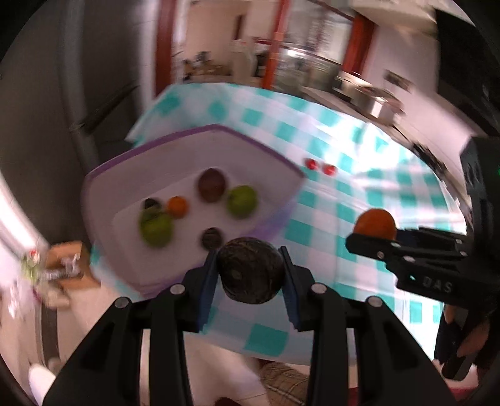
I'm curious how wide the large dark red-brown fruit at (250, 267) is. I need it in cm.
Best guess: 3.6 centimetres.

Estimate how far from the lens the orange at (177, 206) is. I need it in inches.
Estimated at 13.3 inches.

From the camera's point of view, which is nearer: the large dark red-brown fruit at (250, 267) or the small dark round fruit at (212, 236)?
The large dark red-brown fruit, by the look of it.

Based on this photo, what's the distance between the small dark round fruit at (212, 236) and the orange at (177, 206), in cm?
roughly 8.6 centimetres

